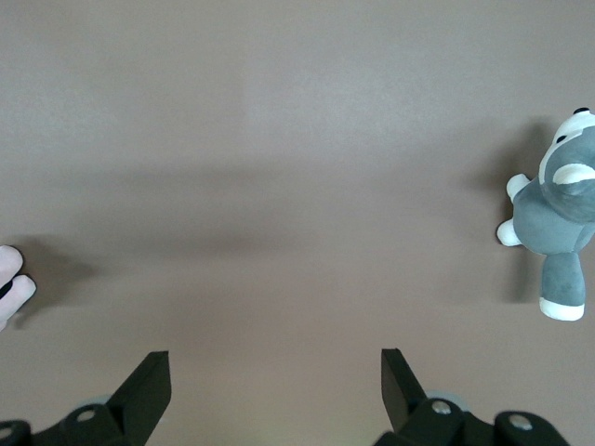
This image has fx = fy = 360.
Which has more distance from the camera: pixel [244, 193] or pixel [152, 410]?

pixel [244, 193]

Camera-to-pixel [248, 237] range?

approximately 56.2 cm

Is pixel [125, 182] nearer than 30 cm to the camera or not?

no

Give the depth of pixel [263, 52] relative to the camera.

approximately 49.7 cm

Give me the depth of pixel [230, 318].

approximately 59.7 cm

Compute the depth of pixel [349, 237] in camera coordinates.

approximately 56.4 cm

